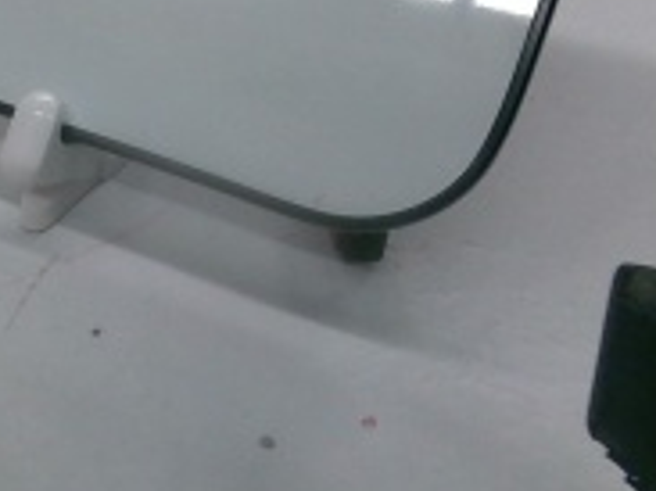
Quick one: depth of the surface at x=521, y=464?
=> 16.9 cm
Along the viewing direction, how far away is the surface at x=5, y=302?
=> 17.4 cm
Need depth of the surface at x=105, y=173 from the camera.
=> 20.8 cm
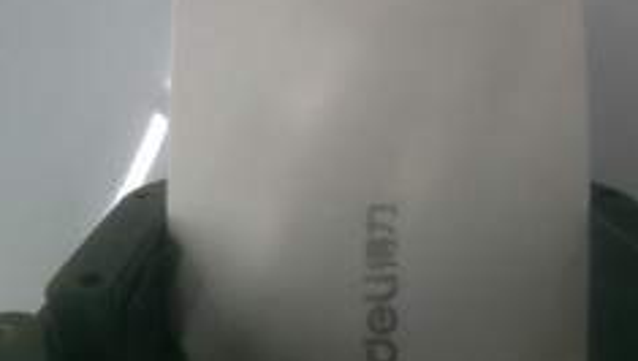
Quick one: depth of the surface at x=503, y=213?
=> 8.1 cm
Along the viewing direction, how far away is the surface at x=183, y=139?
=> 8.3 cm
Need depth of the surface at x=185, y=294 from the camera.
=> 8.3 cm
